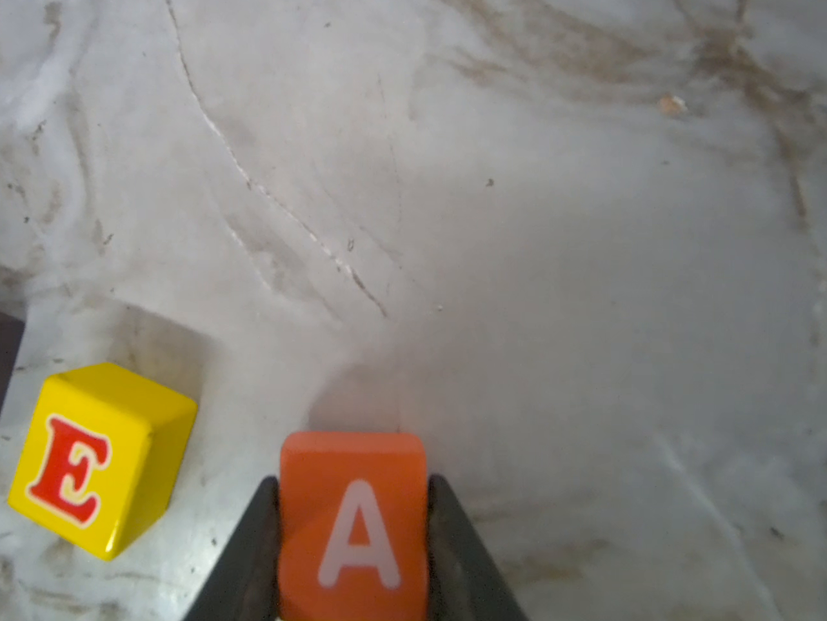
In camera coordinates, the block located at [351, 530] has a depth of 84 millimetres.
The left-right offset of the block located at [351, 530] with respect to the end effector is 1 millimetre to the left.
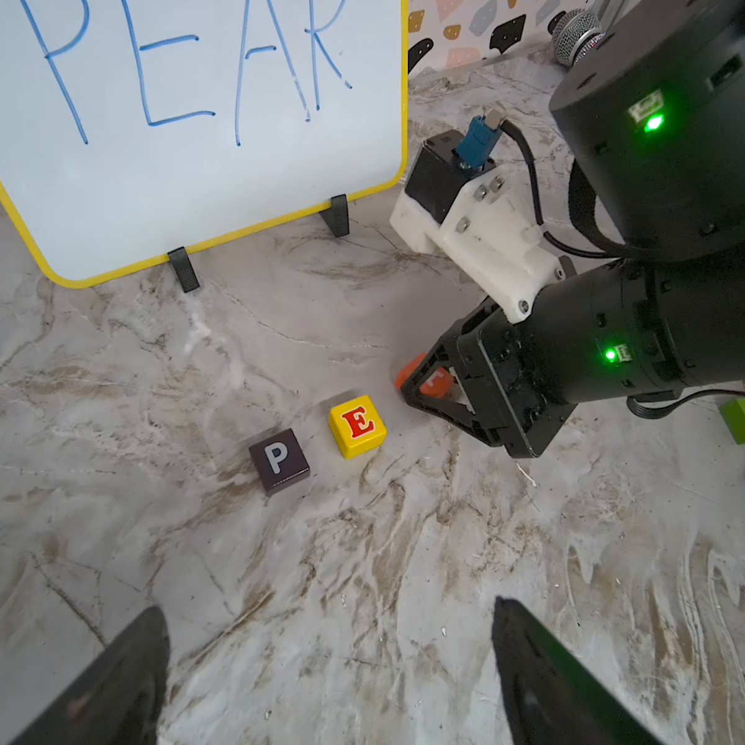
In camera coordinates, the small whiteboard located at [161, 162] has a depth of 286 millimetres.
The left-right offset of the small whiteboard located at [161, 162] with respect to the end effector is 119 millimetres to the left.
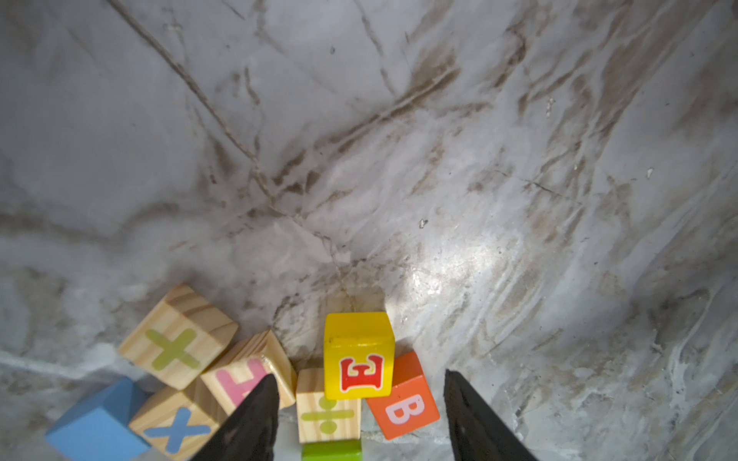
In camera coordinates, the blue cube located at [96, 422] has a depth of 107 millimetres.
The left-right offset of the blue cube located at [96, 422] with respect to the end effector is 111 millimetres to the left.
